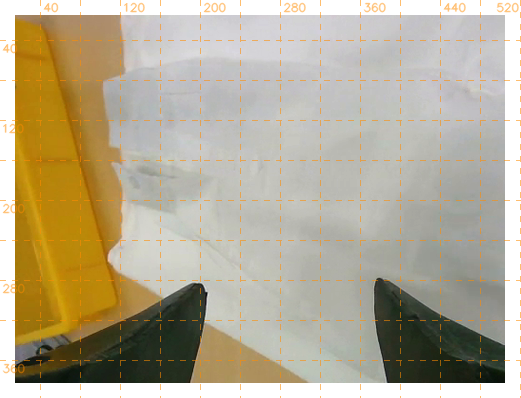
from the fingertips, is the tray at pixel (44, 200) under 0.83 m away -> yes
